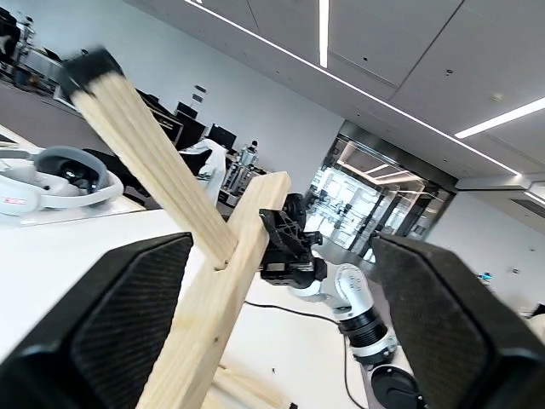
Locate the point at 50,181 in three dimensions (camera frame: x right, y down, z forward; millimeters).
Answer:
(-503, -91, 569)

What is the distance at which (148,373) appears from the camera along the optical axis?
0.224 ft

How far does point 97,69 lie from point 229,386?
0.384m

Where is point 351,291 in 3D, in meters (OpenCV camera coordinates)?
(0.101, 0.095, 0.358)

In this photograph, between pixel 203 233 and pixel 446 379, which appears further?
pixel 203 233

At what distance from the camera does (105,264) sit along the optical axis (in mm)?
62

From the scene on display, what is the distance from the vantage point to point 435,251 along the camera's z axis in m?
0.069

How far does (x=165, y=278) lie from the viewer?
0.255ft

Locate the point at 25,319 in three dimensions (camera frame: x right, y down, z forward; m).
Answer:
(-0.307, 0.117, 0.309)

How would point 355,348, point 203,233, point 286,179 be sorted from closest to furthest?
1. point 203,233
2. point 286,179
3. point 355,348

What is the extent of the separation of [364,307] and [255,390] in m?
0.195

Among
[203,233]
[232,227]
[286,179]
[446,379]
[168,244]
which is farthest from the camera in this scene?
[286,179]

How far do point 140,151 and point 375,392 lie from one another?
0.402 meters

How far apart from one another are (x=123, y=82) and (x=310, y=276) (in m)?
0.223

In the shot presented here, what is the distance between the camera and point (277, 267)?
0.834 ft

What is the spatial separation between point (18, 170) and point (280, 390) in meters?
0.666

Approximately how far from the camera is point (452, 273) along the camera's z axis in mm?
61

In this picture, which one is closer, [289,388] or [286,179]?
[286,179]

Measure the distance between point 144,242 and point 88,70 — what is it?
0.086 meters

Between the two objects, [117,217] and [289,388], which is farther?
[117,217]

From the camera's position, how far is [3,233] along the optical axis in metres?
0.418

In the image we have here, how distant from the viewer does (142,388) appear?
66 mm

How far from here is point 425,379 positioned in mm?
64
